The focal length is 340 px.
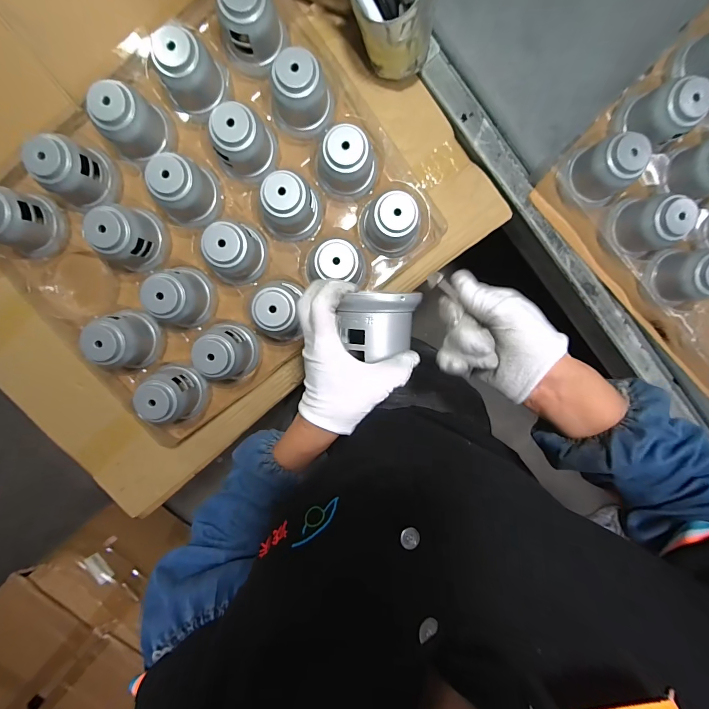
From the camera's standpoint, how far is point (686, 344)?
55.9 cm

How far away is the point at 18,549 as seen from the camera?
60.41 inches

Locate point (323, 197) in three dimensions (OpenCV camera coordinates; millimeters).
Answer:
(-47, -233, 509)

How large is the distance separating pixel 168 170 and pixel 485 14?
504 millimetres

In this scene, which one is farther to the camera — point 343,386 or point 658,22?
point 658,22

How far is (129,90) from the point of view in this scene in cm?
43.1

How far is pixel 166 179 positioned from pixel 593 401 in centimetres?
52.9

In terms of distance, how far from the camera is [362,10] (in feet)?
1.365

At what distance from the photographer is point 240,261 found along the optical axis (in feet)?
1.525

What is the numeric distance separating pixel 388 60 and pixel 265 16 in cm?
16.5

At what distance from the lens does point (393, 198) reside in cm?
45.5

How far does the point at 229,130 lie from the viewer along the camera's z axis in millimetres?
435

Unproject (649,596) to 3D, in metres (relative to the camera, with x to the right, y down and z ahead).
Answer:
(0.154, 0.127, 0.180)

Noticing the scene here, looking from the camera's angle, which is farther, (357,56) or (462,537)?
(357,56)

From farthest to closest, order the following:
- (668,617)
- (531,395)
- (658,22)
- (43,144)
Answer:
1. (658,22)
2. (43,144)
3. (531,395)
4. (668,617)

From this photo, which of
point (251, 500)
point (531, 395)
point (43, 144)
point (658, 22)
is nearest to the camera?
point (531, 395)

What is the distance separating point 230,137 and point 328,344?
13.06 inches

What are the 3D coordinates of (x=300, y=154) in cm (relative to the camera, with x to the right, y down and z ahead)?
(-8.1, -30.1, 51.8)

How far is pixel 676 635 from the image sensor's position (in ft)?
0.542

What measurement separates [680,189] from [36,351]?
1007mm

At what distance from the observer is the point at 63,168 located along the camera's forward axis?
0.439 meters

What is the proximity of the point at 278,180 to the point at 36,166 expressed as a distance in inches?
11.90

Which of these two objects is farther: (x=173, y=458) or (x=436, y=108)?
(x=173, y=458)
